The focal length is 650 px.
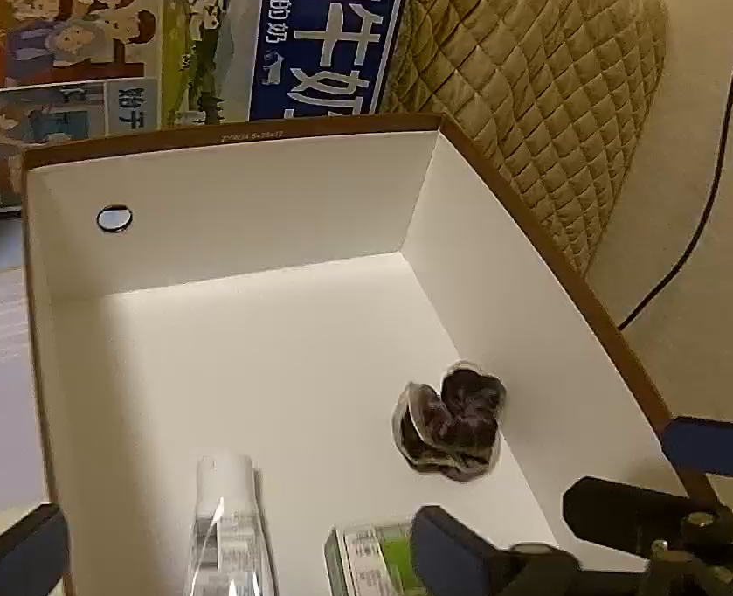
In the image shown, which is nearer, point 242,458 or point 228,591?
point 228,591

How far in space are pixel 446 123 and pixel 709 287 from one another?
47.4 cm

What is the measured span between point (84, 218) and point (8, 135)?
0.100 m

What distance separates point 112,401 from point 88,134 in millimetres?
176

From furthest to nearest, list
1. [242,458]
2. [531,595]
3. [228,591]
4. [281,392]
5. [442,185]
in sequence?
[442,185] > [281,392] > [242,458] > [228,591] > [531,595]

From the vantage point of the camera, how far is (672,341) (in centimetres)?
75.3

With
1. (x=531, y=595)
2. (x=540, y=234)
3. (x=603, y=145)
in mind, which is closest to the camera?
(x=531, y=595)

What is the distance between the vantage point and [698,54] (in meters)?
0.630

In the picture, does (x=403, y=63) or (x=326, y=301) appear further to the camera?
(x=403, y=63)

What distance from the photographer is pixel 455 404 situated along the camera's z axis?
1.144 ft

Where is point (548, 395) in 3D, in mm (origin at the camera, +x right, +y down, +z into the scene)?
(98, 49, 336)

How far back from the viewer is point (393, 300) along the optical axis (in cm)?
43.2

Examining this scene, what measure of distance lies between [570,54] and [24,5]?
0.487 meters

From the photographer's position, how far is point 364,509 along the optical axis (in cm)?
32.5

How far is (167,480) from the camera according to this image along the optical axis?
308 millimetres

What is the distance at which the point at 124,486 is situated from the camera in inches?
11.74

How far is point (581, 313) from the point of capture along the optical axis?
1.002 ft

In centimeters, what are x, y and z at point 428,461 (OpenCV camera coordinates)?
(3.4, 8.5, 33.7)

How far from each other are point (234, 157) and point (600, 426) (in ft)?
0.767

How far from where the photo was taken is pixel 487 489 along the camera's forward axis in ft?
1.149

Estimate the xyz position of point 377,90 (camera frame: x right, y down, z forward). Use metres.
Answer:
(0.011, -0.141, 0.430)

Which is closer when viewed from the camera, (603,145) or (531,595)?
(531,595)

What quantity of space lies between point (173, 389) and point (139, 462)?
5.0 cm
